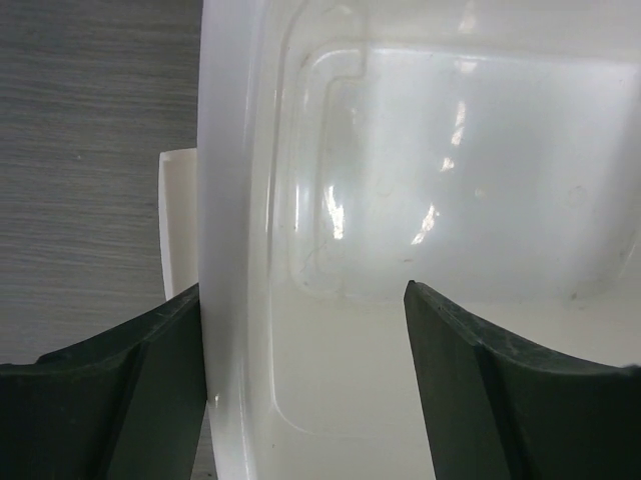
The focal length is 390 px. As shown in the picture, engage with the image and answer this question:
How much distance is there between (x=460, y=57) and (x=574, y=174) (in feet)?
0.423

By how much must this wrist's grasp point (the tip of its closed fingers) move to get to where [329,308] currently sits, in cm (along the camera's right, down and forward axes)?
(0.9, 3.4, 14.8)

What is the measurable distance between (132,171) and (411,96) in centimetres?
21.9

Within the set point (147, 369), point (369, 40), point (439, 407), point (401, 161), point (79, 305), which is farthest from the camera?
point (79, 305)

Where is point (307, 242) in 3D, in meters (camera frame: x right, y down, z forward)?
(-0.010, 0.001, 0.303)

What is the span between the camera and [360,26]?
0.261 meters

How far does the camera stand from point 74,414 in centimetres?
5.9

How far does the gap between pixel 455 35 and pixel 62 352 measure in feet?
0.949

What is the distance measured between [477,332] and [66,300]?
1.166ft

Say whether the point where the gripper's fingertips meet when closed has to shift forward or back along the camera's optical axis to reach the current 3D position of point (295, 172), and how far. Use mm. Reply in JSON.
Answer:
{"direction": "forward", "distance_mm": 139}

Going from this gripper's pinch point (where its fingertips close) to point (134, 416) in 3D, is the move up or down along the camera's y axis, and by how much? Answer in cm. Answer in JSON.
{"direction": "down", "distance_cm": 1.8}

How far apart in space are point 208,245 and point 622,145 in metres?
0.331

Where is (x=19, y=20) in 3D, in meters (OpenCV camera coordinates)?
(-0.208, -0.153, 0.270)

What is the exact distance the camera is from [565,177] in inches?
11.90

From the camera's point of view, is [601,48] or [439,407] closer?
[439,407]

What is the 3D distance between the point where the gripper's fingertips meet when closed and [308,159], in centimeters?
15.9

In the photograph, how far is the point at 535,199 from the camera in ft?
1.005

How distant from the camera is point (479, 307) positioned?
1.076 feet

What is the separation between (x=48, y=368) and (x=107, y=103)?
0.282 metres

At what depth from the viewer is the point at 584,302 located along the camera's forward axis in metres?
0.330

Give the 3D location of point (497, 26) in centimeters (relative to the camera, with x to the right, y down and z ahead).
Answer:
(12.0, -14.7, 26.4)

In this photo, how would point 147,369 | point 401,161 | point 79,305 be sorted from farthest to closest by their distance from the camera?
point 79,305, point 401,161, point 147,369

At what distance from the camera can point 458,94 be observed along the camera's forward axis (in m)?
0.281

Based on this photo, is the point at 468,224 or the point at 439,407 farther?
the point at 468,224

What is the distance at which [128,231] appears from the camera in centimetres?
32.0

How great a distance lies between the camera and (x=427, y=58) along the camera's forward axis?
27.3 centimetres
